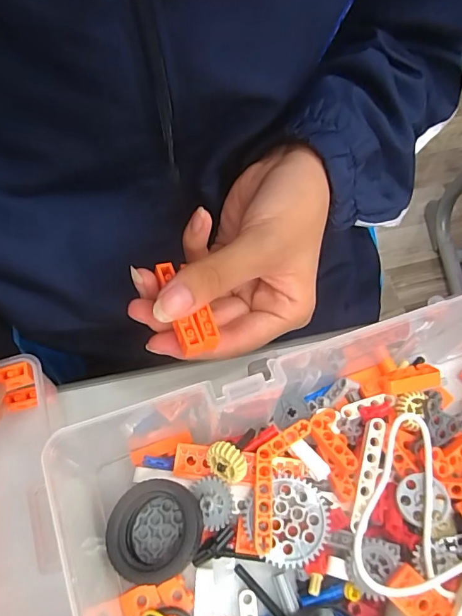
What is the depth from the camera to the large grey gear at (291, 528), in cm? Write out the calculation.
Edges: (306, 479), (288, 568)
Actual size across the line of sight: about 4.3 cm
Size in pixels = sqrt((306 - 288)^2 + (568 - 479)^2) = 91 px
Focal length: about 450 px
Depth = focal length * actual size / size in pixels = 450 * 4.3 / 91 = 21.3 cm
